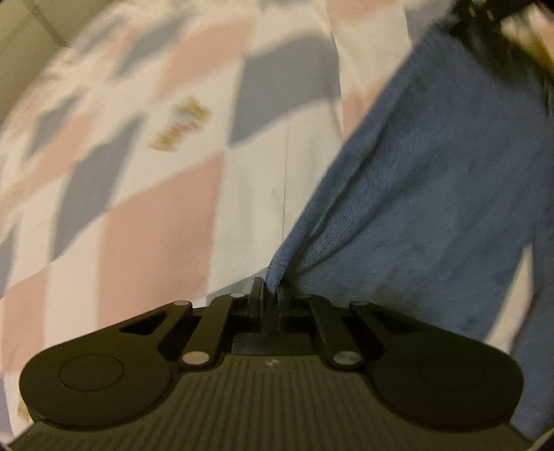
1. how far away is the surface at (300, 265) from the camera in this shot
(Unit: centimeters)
15.5 cm
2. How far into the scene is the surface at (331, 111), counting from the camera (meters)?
0.226 m
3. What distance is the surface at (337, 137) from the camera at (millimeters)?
216 mm
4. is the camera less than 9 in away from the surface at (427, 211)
Yes
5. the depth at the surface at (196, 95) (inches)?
10.0 in
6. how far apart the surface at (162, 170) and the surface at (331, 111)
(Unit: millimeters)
170 mm
